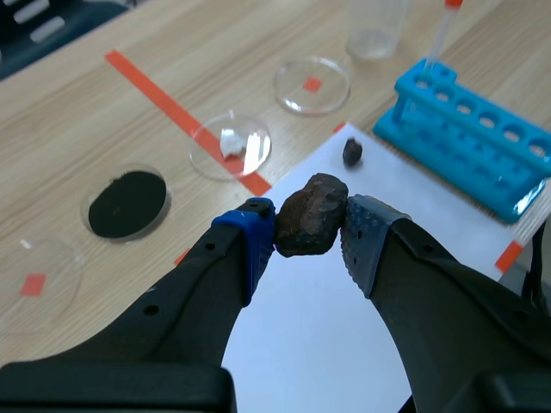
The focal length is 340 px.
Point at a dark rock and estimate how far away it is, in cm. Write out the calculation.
Location: (353, 151)
Endpoints: (349, 166), (355, 141)
Size in pixels = √((355 − 349)² + (166 − 141)²) = 26 px
Physical size ≈ 2.6 cm
Distance from the camera = focal length × physical size ÷ size in pixels = 340 × 2.6 ÷ 26 = 34.0 cm
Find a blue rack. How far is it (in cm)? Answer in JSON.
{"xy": [475, 157], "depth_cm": 33.0}
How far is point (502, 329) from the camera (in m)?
0.069
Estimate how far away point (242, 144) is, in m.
0.362
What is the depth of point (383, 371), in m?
0.262
